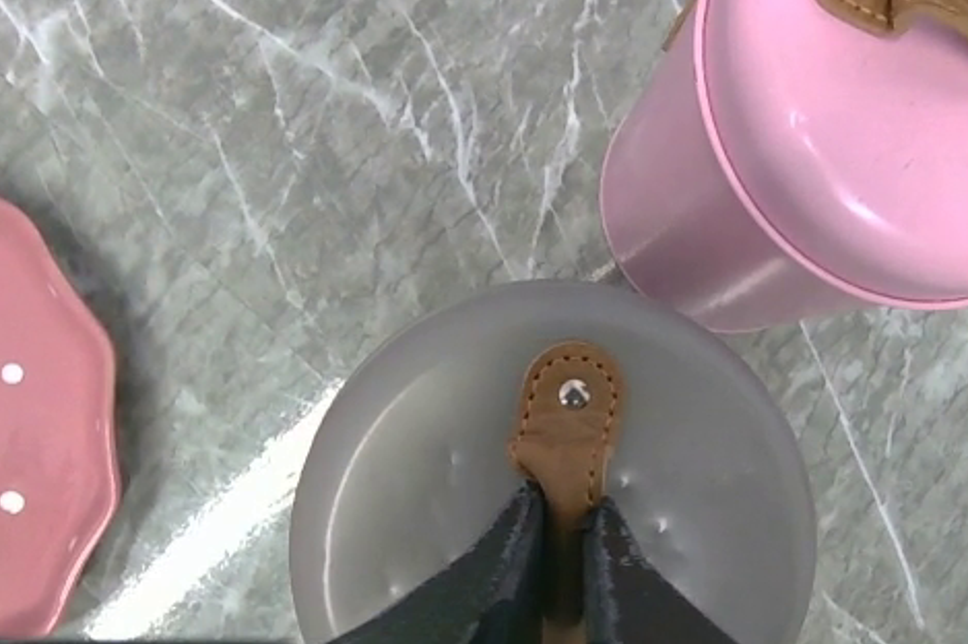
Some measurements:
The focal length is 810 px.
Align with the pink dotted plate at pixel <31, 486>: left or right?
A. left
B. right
A
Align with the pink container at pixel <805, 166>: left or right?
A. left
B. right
B
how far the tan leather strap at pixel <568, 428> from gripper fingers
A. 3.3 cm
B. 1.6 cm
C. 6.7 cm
B
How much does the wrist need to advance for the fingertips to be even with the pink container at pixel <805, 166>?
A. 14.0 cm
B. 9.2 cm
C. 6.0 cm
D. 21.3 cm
C
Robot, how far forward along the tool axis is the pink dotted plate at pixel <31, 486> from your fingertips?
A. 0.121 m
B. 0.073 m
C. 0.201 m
B
